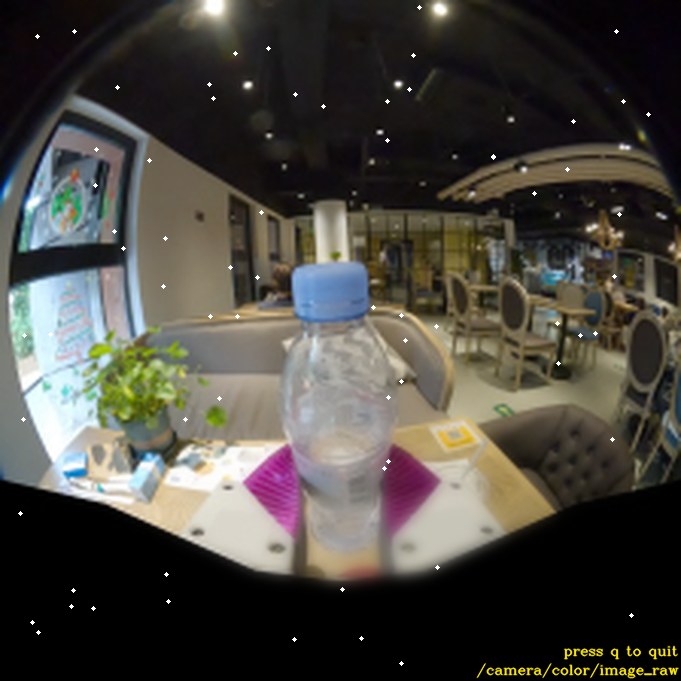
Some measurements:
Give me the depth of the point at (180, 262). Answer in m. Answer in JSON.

{"estimate_m": 2.07}

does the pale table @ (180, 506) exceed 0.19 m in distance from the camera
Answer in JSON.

{"estimate": true}

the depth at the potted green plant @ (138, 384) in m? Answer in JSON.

{"estimate_m": 0.40}

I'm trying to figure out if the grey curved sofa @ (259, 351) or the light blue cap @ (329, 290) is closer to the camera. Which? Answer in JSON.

{"estimate": "light blue cap"}

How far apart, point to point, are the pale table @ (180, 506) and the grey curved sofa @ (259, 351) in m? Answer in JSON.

{"estimate_m": 1.16}

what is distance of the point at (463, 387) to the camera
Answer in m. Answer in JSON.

{"estimate_m": 2.29}

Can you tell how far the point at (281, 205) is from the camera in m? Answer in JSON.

{"estimate_m": 5.28}

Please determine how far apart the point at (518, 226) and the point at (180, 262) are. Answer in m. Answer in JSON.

{"estimate_m": 7.52}

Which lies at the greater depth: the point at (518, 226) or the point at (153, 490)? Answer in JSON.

{"estimate": "point at (518, 226)"}

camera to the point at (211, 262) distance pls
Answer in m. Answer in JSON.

{"estimate_m": 2.75}

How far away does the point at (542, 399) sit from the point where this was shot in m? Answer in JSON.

{"estimate_m": 1.83}

